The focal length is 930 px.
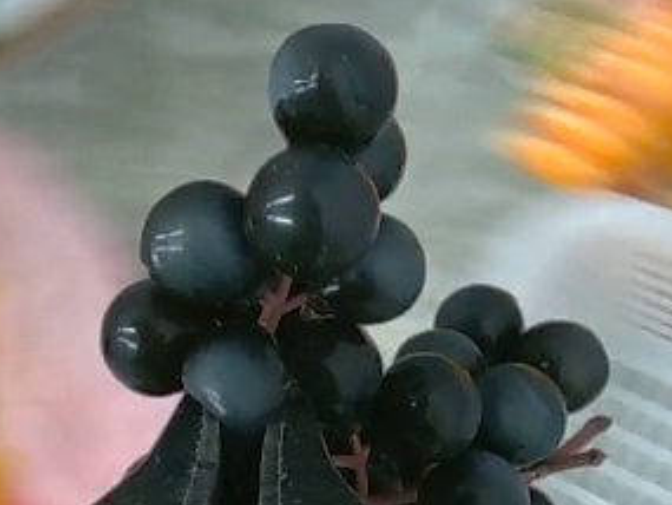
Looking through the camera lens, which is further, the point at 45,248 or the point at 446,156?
the point at 446,156

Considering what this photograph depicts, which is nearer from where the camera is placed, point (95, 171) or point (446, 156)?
point (446, 156)

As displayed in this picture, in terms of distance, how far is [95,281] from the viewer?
365 millimetres

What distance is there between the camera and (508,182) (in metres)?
0.450

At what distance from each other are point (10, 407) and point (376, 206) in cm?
28.7

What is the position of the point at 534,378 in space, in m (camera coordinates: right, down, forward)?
(0.032, 0.021, 0.153)

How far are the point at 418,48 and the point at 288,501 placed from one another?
0.403 metres

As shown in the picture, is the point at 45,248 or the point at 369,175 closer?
the point at 369,175

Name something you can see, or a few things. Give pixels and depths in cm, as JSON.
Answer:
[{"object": "sharp grapes", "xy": [312, 215], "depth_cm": 12.7}]

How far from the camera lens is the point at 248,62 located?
0.500 metres

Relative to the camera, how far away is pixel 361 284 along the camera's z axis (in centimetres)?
14.3

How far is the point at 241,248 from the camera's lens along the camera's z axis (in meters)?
0.134

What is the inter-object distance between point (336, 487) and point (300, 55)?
65mm

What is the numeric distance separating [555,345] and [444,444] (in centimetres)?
3.7

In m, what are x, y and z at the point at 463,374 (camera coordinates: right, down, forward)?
(0.019, 0.019, 0.144)

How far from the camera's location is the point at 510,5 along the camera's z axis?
46.5cm

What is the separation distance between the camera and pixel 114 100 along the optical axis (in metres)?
0.519

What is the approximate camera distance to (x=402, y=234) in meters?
0.146
